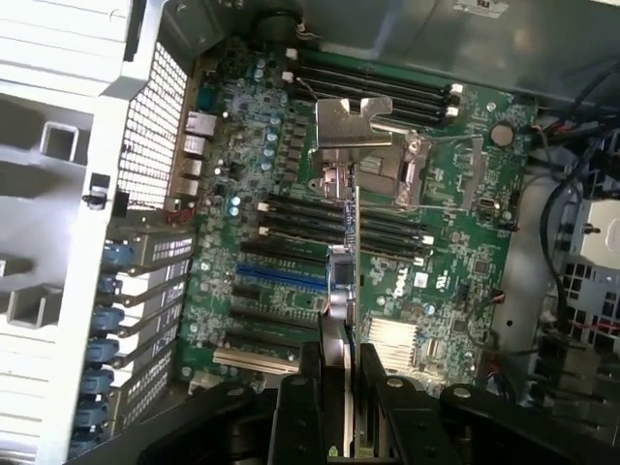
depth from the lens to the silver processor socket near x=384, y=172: 34.3 centimetres
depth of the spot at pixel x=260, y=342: 35.0 centimetres
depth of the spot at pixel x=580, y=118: 34.8 centimetres
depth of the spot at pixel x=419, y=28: 27.7 centimetres
